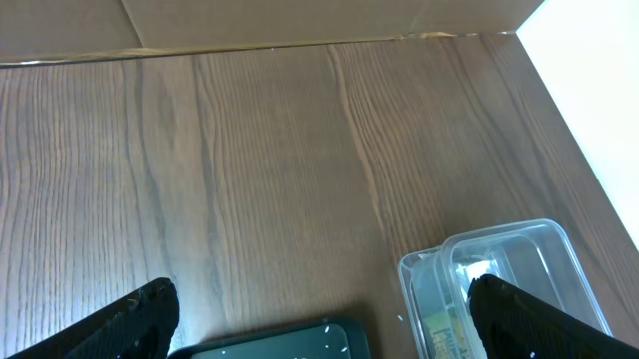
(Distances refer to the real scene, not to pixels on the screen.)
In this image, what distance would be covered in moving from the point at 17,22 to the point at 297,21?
312 millimetres

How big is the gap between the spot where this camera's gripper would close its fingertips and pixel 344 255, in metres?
0.28

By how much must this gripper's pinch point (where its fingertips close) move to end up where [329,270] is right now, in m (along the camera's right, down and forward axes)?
(0.010, 0.068, 0.267)

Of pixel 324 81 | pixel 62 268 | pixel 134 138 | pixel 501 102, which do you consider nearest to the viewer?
pixel 62 268

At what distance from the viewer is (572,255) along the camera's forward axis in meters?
0.30

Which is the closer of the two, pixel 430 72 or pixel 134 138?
pixel 134 138

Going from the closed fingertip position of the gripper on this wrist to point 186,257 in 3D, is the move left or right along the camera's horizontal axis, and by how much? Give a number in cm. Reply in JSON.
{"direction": "left", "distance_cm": 14.3}

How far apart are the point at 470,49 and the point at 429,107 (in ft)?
0.50

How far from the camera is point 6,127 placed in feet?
1.19

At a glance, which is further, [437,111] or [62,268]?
[437,111]

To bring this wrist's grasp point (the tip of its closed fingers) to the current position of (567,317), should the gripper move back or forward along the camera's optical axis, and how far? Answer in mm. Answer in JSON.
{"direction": "back", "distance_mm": 28}

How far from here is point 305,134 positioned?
42.1 centimetres

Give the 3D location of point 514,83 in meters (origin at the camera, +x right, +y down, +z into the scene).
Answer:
(0.313, -0.158, 0.522)

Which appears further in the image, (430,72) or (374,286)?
(430,72)

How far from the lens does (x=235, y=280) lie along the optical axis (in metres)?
0.34

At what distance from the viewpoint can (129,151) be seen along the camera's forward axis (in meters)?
0.38

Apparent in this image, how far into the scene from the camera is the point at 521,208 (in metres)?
0.43

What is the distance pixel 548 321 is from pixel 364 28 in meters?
0.48

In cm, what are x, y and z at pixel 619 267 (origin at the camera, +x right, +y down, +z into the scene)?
(39.8, 11.7, 42.9)

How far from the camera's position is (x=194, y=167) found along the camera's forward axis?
0.38 m

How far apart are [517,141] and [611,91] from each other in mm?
133

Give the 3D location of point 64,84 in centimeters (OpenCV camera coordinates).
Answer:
(-31.5, -11.8, 39.2)

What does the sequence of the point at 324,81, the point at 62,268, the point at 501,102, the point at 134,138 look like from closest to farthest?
the point at 62,268 < the point at 134,138 < the point at 324,81 < the point at 501,102

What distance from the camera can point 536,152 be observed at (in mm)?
478

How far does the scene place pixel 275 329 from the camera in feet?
1.09

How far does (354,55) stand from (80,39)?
13.92 inches

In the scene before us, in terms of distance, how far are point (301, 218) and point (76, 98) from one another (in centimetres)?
30.9
